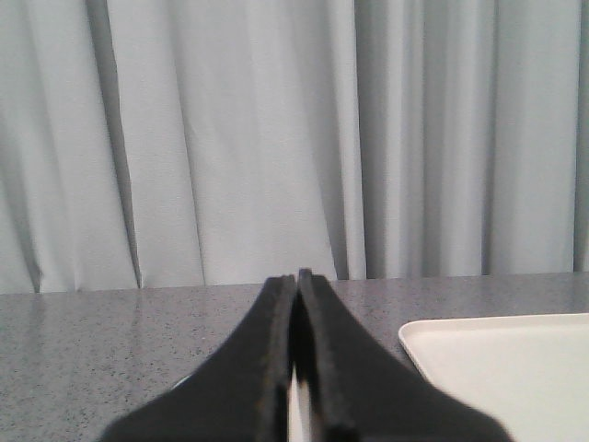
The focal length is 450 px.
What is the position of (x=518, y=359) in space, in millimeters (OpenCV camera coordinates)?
(195, 139, 397)

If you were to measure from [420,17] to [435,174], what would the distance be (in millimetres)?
225

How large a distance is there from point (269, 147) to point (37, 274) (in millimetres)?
370

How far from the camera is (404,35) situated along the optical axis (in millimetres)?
626

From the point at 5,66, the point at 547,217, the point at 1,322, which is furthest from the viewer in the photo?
the point at 547,217

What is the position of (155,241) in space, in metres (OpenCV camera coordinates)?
(-0.191, 0.057, 0.622)

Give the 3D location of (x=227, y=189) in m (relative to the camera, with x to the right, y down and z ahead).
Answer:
(-0.096, -0.016, 0.643)

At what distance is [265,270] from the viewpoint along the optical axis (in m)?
0.645

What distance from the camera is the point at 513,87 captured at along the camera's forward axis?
66.6 cm

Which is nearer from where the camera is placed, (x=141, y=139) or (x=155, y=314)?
(x=155, y=314)

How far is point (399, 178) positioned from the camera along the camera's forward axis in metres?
0.654

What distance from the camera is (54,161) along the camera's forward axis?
610 millimetres

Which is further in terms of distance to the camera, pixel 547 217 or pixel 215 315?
pixel 547 217

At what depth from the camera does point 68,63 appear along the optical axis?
0.577 m

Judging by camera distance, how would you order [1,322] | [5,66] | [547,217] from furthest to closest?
1. [547,217]
2. [5,66]
3. [1,322]

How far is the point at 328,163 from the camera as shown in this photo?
0.652m

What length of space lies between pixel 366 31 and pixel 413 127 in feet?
0.502

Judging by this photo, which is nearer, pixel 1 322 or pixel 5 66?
pixel 1 322

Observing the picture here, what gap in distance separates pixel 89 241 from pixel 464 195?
0.528 metres

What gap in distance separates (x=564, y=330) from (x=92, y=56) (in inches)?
24.86

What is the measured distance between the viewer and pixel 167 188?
609 millimetres

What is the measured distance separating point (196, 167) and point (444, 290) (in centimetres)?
37.6

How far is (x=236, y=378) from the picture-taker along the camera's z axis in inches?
2.72
